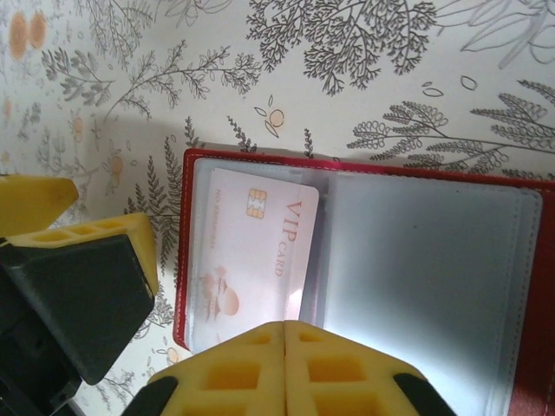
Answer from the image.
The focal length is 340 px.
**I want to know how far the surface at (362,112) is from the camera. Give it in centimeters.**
12.3cm

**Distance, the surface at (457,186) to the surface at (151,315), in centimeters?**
17.8cm

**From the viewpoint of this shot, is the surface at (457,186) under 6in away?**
Yep

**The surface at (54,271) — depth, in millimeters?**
108mm

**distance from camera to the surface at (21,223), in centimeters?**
20.1cm

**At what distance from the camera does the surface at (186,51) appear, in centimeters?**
17.4cm

